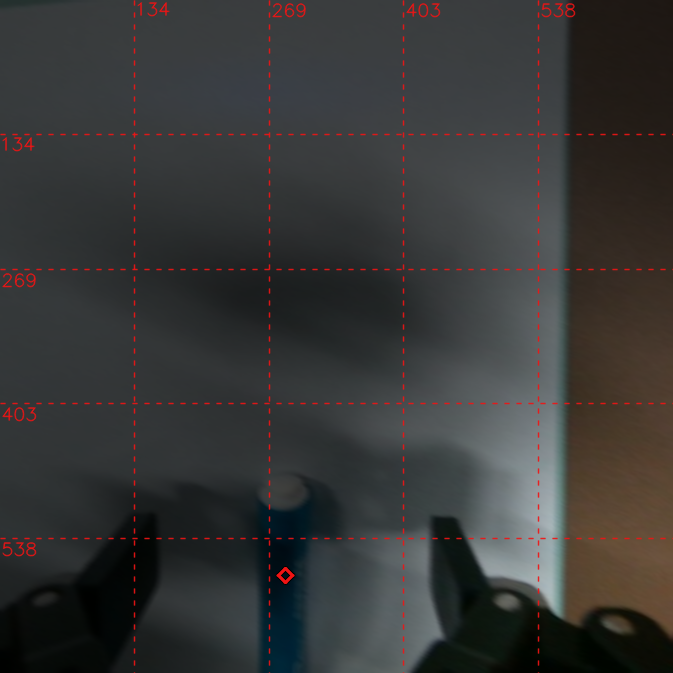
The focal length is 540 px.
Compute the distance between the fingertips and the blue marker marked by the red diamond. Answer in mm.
15
